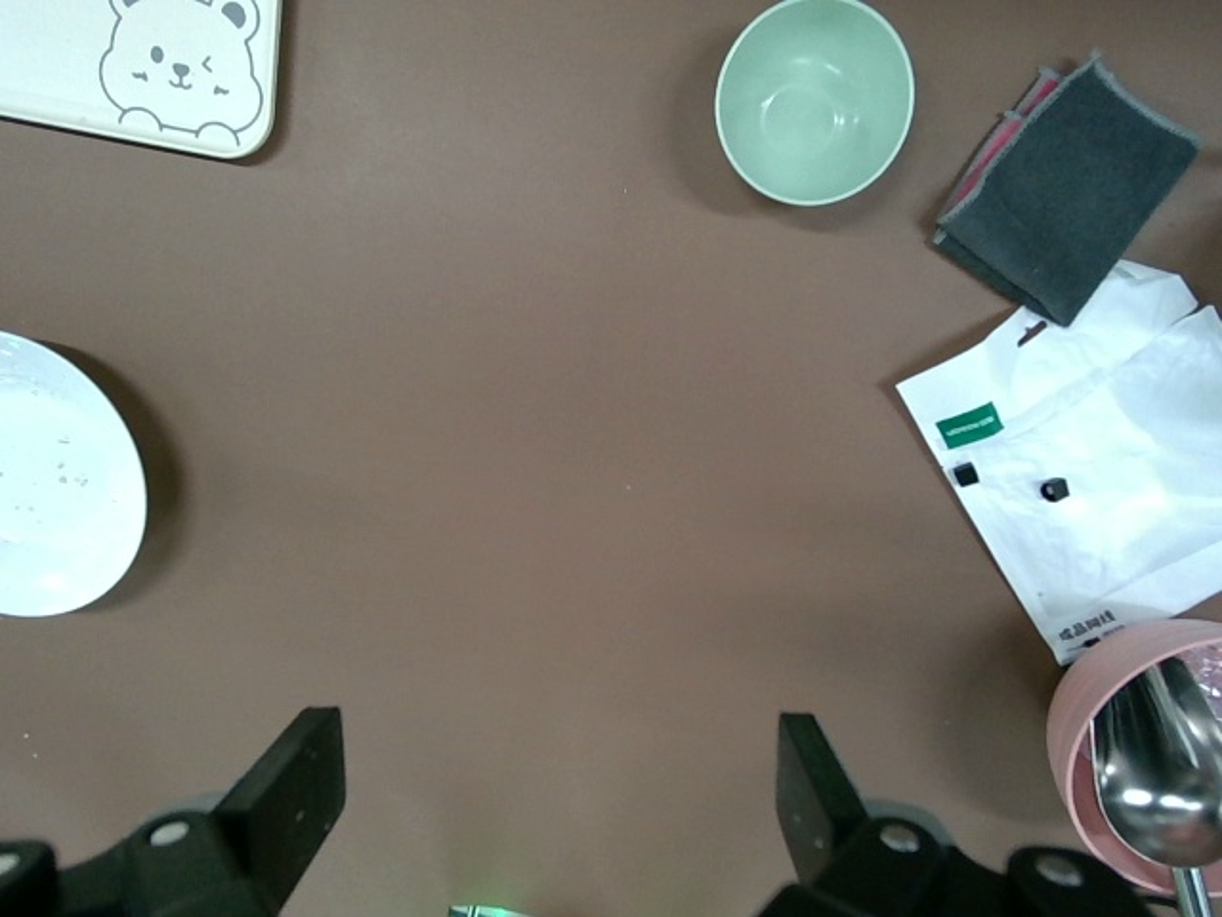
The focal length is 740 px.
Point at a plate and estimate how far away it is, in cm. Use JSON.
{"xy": [73, 497], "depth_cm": 57.9}
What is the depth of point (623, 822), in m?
0.631
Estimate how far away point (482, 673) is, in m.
0.607
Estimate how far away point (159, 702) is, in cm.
63.0
